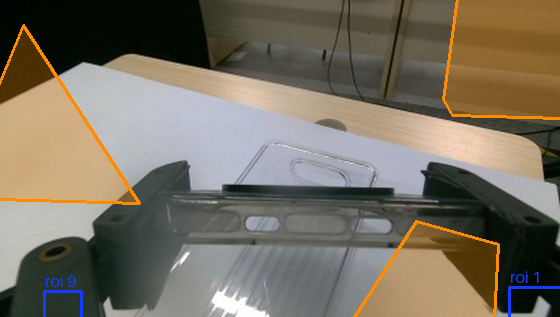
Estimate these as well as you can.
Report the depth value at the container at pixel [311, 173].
approx. 32.1cm
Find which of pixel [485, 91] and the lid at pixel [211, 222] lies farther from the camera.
pixel [485, 91]
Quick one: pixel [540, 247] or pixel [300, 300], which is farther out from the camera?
pixel [300, 300]
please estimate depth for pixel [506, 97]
approx. 148.4cm
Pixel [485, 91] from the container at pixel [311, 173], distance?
approx. 166.3cm
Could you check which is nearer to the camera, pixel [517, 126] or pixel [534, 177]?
pixel [534, 177]
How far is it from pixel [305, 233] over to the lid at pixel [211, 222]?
approx. 2.5cm
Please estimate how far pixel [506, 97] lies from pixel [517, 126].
approx. 22.9cm
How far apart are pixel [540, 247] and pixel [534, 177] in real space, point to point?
approx. 34.4cm
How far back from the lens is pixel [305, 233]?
approx. 7.5cm
